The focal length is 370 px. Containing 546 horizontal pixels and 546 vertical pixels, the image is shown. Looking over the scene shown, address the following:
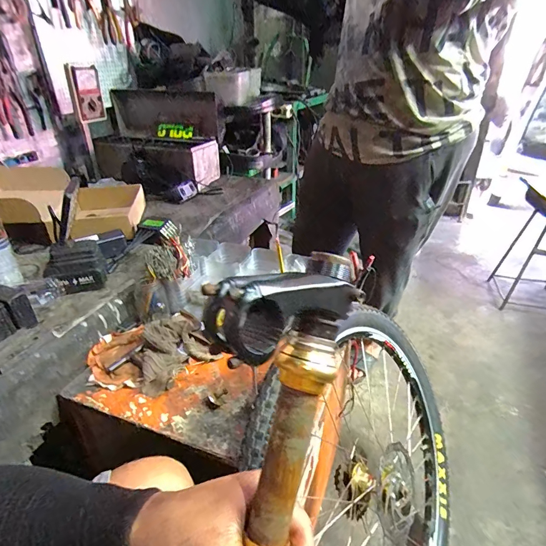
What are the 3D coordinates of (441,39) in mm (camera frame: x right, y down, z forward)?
(325, -449, 715)

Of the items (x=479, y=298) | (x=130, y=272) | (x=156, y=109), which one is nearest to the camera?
(x=130, y=272)

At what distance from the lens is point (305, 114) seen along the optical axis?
2.02 m

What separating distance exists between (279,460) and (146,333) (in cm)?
53.3

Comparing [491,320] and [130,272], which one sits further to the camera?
[491,320]

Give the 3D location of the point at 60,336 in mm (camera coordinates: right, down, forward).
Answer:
(-383, 114, 671)

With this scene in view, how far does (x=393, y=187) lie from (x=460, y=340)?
0.85m

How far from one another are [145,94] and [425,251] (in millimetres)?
1624

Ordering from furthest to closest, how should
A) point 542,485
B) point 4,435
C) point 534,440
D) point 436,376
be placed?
1. point 436,376
2. point 534,440
3. point 542,485
4. point 4,435

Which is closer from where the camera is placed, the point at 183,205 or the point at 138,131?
the point at 183,205

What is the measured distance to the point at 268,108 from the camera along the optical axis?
1505 millimetres

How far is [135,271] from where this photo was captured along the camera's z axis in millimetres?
848

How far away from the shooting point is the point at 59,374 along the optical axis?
0.67 metres

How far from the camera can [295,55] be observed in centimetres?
203.2

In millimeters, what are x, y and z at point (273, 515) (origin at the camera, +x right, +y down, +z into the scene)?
(1, 161, 246)

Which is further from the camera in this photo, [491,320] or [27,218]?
[491,320]

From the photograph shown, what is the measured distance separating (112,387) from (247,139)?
1360mm

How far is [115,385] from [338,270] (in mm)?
544

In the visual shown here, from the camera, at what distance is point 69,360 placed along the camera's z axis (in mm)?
674

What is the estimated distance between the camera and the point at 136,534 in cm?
26.0

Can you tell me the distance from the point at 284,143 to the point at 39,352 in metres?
1.70

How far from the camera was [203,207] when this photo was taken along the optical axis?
1.23m

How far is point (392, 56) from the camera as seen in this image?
751 mm
